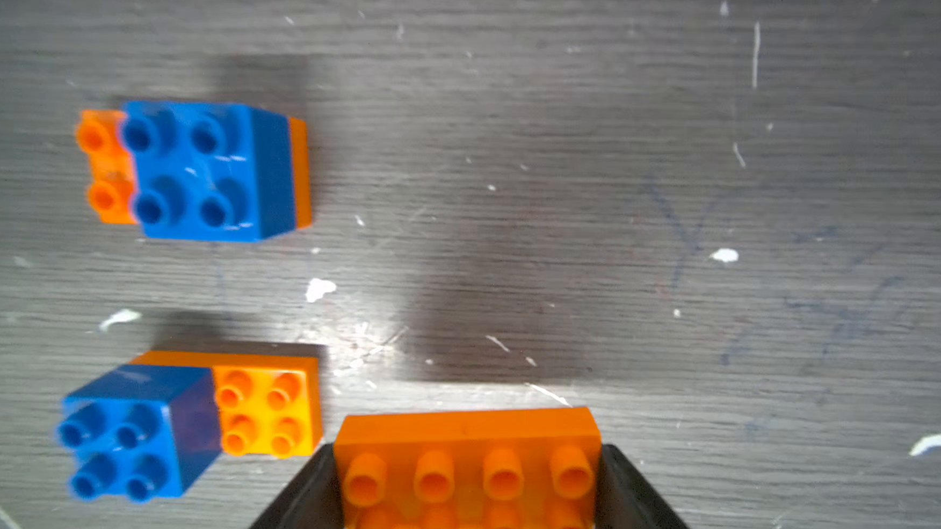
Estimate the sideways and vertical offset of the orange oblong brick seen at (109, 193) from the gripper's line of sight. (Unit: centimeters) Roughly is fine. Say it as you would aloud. Eleven centimetres left, then five centimetres up.
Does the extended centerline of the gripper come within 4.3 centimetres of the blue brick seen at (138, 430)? No.
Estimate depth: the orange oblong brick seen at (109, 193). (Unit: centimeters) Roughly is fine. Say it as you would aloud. Eleven centimetres.
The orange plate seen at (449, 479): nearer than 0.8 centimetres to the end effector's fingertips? No.
